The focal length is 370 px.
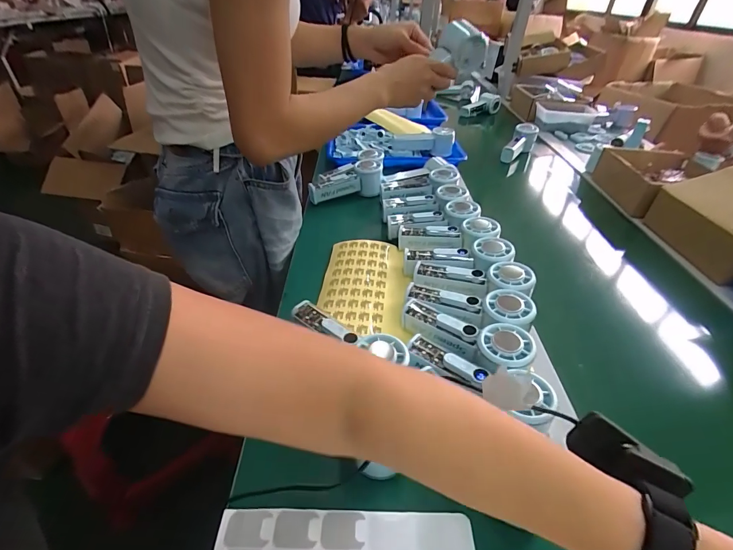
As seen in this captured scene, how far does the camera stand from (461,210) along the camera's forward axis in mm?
604

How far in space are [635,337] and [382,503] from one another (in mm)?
2067

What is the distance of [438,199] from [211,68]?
39.9 centimetres

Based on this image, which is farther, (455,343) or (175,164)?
(175,164)

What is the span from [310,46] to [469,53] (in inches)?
12.56

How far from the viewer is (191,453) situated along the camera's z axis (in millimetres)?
891

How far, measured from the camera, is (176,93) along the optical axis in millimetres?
456

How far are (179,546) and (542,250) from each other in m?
1.775

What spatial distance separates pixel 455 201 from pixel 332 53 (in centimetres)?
36.7

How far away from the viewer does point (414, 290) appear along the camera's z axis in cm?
48.4

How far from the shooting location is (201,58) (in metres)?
0.430

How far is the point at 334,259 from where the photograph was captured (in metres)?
0.571

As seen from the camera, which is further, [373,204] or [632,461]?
[373,204]

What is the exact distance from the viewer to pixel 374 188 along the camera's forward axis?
733mm

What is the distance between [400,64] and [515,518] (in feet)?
1.785

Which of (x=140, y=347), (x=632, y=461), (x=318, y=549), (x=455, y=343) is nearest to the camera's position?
(x=140, y=347)

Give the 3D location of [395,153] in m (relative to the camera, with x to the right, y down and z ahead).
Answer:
(0.072, -0.302, 0.912)

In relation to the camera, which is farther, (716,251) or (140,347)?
(716,251)

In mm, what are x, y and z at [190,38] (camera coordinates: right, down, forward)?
(-199, -267, 415)

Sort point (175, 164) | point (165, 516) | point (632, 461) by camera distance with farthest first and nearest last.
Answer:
point (165, 516)
point (175, 164)
point (632, 461)

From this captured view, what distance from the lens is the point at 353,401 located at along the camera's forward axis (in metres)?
0.206

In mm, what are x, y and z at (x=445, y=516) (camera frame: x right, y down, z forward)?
(65, 197, 300)

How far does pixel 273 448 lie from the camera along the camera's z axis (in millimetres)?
320
